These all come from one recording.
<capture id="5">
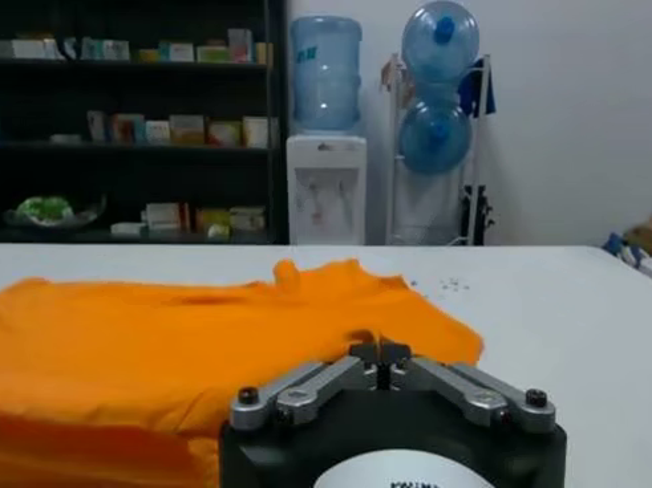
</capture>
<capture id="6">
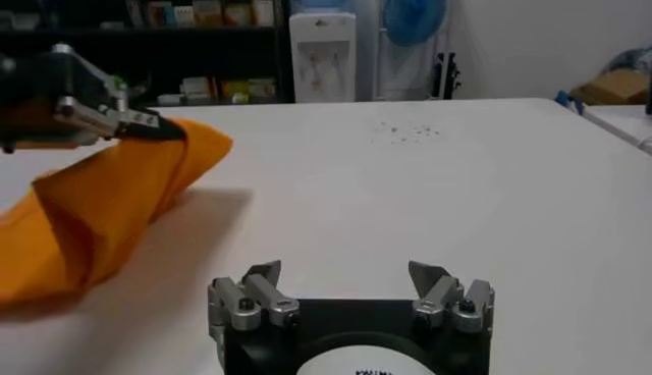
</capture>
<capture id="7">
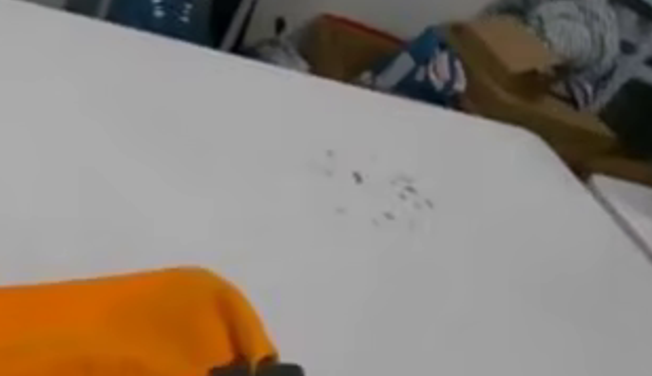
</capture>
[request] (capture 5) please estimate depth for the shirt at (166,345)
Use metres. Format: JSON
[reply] {"value_m": 0.44}
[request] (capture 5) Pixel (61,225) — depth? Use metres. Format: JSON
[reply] {"value_m": 1.87}
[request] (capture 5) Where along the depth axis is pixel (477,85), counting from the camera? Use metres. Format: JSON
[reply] {"value_m": 1.53}
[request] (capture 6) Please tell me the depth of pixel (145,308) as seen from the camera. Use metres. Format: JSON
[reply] {"value_m": 0.27}
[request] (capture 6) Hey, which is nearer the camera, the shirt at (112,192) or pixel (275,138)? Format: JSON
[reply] {"value": "shirt at (112,192)"}
